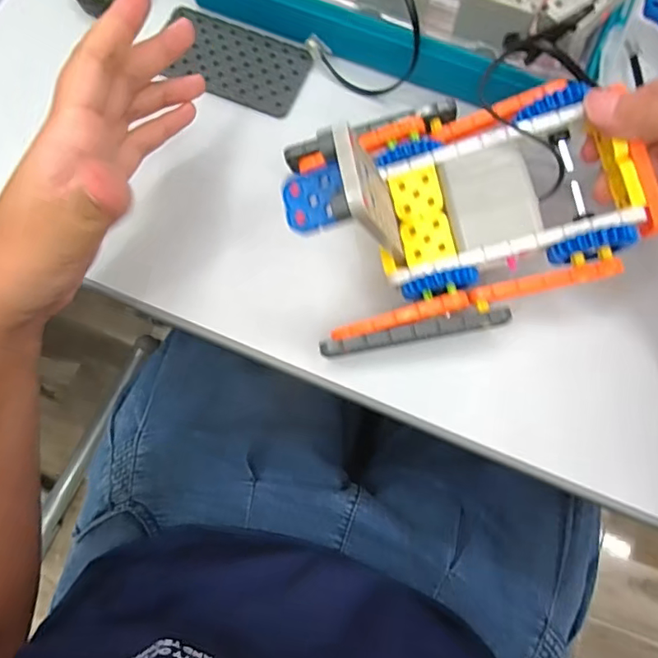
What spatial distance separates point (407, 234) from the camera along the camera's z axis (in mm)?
263

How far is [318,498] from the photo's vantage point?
413 millimetres

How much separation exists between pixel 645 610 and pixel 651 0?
868 mm

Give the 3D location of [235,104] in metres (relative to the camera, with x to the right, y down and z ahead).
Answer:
(-0.059, -0.143, 0.320)

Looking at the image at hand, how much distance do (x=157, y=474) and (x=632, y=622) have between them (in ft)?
2.648

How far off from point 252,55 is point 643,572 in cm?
91.8

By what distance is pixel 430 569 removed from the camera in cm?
39.8

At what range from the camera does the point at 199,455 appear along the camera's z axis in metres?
0.432

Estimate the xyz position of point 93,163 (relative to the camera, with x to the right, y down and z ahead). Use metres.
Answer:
(-0.106, -0.075, 0.231)

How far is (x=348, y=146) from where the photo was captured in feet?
0.617

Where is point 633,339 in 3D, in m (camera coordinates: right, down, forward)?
(0.172, 0.006, 0.280)

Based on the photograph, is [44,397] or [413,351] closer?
[413,351]

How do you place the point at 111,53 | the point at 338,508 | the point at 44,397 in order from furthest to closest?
the point at 44,397 > the point at 338,508 > the point at 111,53

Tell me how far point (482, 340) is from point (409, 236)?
0.073 m

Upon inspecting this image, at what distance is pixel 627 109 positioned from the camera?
221 mm

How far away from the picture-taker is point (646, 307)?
282 millimetres

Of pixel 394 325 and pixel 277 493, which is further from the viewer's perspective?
pixel 277 493

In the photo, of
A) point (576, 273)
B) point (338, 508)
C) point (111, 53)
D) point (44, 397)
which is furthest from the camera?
point (44, 397)

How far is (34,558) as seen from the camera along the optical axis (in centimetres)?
31.8

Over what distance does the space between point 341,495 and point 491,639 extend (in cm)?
15.1

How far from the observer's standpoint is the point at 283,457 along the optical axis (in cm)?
42.7

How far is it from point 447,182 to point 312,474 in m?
0.268

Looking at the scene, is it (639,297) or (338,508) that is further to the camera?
(338,508)
